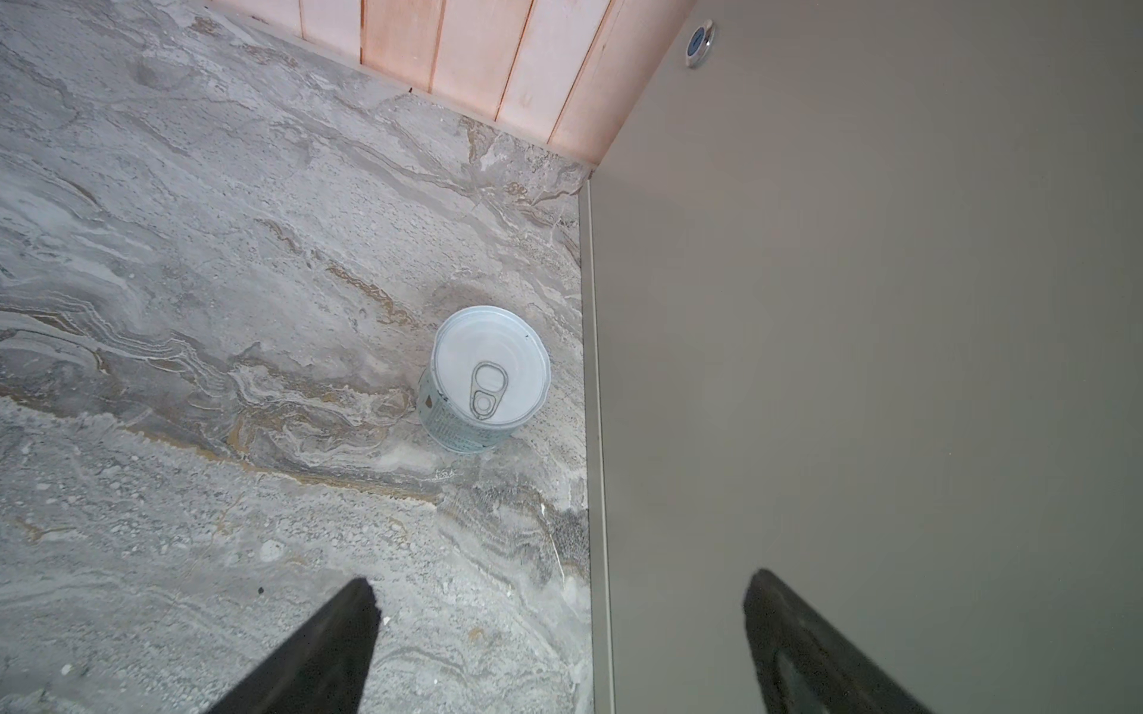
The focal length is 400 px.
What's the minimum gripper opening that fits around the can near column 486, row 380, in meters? About 0.071 m.
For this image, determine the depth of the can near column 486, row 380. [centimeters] About 23.7 cm.
